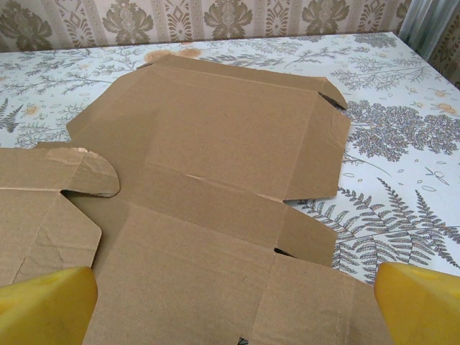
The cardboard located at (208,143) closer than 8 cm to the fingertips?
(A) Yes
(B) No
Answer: B
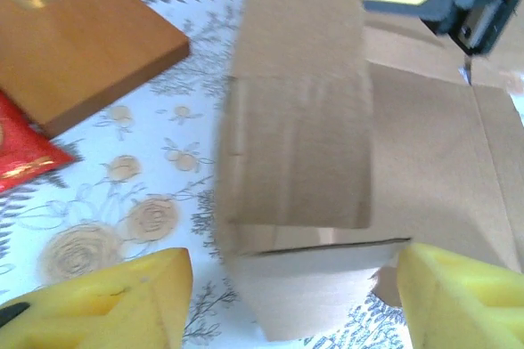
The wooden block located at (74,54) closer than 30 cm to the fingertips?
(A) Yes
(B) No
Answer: A
